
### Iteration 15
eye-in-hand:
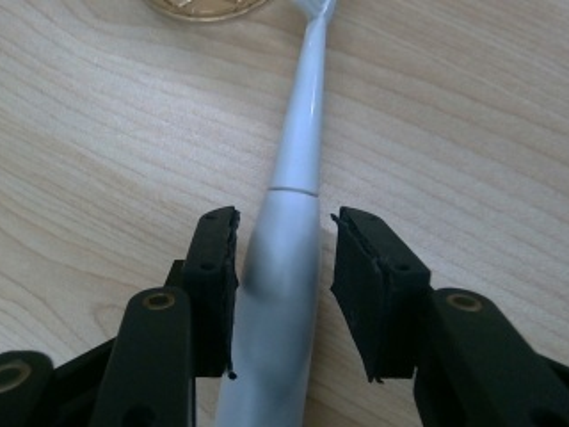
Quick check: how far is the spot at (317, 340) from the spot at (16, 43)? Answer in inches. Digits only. 6.1
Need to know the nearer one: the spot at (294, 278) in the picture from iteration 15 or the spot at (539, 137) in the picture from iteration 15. spot at (294, 278) in the picture from iteration 15
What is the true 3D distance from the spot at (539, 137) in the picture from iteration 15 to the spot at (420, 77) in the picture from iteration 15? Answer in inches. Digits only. 1.7

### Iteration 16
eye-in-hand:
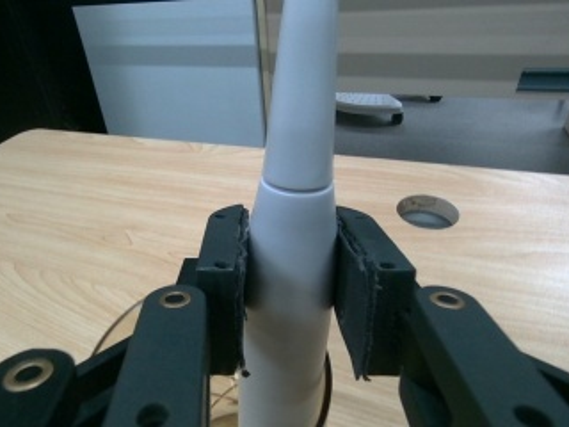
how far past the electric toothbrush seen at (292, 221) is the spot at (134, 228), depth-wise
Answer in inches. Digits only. 10.0

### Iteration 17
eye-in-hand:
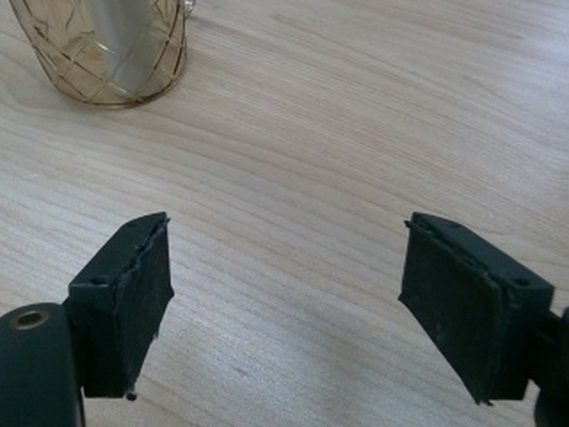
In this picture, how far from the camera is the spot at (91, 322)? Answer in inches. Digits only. 2.5
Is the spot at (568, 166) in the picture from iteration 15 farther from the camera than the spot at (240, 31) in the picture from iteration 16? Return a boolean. false
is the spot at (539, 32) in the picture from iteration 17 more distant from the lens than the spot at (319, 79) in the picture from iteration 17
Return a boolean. true
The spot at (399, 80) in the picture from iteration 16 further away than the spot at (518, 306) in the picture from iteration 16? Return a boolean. true
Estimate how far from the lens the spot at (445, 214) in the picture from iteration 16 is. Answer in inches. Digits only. 13.2
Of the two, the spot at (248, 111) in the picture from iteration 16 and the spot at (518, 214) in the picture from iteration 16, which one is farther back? spot at (248, 111) in the picture from iteration 16
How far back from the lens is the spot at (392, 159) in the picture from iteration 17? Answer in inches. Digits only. 7.1
